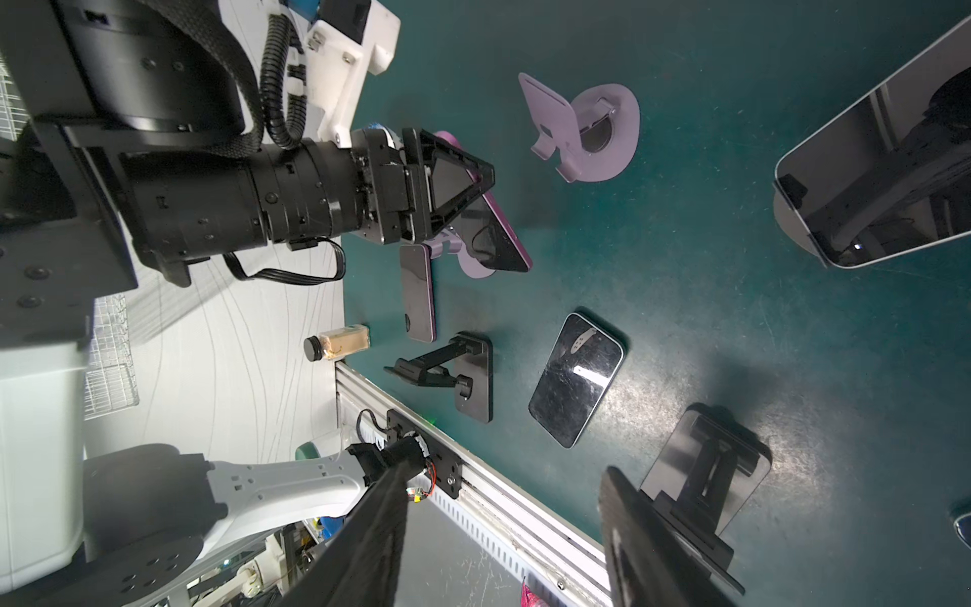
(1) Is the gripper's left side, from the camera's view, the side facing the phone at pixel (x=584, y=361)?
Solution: no
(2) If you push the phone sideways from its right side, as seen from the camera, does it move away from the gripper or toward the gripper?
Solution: toward the gripper
